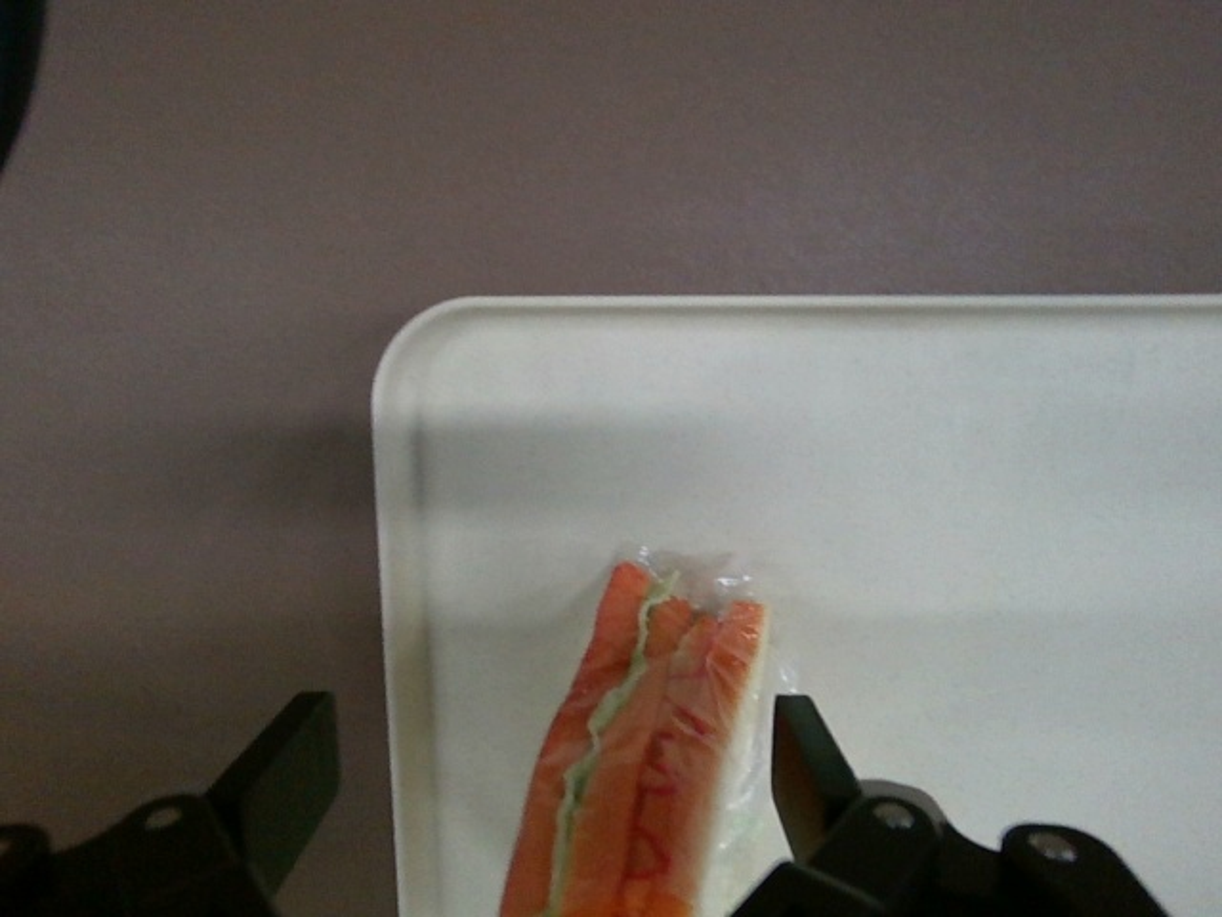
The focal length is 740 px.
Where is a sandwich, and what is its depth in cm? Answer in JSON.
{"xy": [652, 763], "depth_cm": 17.4}
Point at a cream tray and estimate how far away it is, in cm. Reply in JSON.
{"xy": [957, 478], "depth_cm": 23.3}
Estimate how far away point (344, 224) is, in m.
0.23
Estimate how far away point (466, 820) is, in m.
0.26
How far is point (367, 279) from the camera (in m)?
0.24
